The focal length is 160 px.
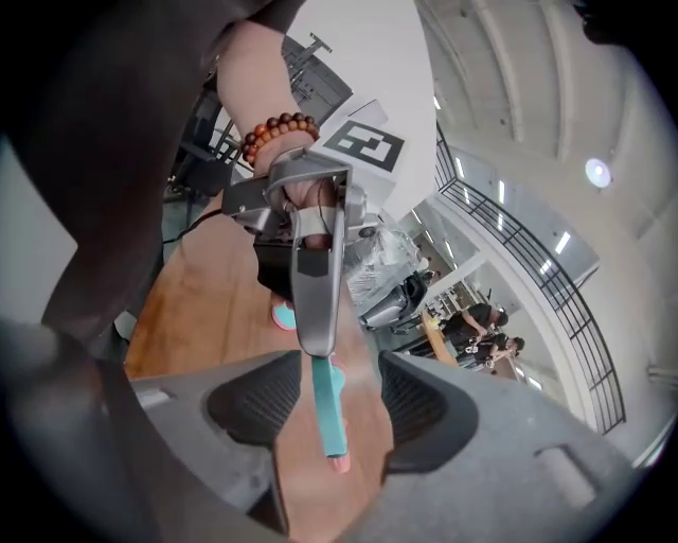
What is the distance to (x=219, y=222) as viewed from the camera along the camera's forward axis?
375 millimetres

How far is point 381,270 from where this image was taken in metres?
1.011

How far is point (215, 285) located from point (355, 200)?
0.332 m

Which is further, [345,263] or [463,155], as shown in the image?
[463,155]

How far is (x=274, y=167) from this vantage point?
11.3cm

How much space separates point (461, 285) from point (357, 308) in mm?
3187

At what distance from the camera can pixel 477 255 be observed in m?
2.893

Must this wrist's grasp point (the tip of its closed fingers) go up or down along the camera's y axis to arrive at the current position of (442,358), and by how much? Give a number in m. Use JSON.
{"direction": "down", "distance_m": 0.745}

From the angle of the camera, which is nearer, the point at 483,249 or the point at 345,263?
the point at 345,263

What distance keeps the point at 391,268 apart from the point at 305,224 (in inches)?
38.05

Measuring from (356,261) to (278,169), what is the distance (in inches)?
35.25

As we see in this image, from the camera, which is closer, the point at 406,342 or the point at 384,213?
the point at 384,213

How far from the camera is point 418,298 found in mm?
1611

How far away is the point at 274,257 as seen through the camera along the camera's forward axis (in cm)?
16.2

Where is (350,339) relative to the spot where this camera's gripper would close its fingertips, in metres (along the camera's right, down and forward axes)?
(0.036, 0.169, 0.387)

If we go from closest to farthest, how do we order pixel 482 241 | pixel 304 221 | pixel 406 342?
pixel 304 221 < pixel 406 342 < pixel 482 241

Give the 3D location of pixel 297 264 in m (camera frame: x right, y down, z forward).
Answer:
(-0.031, -0.005, 0.112)

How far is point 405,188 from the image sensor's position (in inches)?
86.63

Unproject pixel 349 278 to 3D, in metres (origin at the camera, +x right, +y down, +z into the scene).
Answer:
(0.052, 0.048, 1.041)

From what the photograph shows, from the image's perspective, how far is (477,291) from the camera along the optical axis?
10.932 ft

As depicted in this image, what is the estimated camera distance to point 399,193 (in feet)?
7.396

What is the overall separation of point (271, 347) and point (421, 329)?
326.6 cm

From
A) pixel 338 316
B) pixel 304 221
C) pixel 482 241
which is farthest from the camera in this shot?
pixel 482 241

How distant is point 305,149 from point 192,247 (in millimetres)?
352

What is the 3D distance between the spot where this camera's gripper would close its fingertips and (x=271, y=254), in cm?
11.1

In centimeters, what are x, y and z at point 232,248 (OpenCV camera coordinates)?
(-28.1, -5.8, 36.8)

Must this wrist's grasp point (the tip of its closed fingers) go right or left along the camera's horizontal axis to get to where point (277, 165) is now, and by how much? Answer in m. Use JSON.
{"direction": "left", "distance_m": 0.045}
